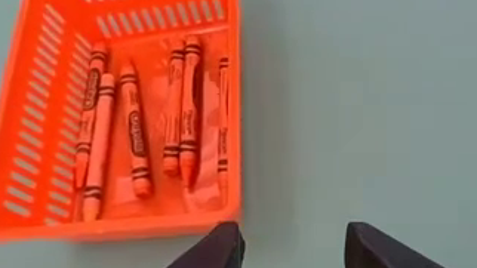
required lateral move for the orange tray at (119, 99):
left
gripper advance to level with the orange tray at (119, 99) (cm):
18.5
